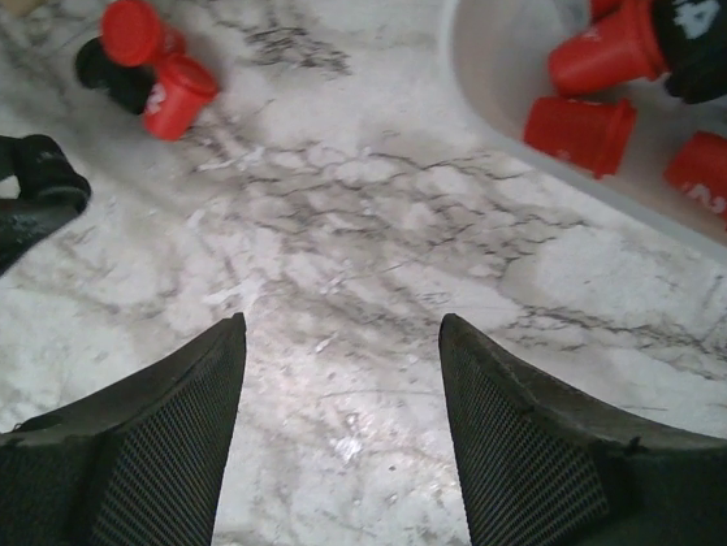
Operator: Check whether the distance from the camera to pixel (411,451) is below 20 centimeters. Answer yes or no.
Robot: no
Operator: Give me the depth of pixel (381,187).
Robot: 28.6 centimeters
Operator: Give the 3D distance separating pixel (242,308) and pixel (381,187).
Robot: 11.6 centimeters
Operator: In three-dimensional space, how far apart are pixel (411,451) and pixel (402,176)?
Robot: 15.9 centimeters
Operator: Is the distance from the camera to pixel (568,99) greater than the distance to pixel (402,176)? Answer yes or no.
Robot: no
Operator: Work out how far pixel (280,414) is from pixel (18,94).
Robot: 29.1 centimeters
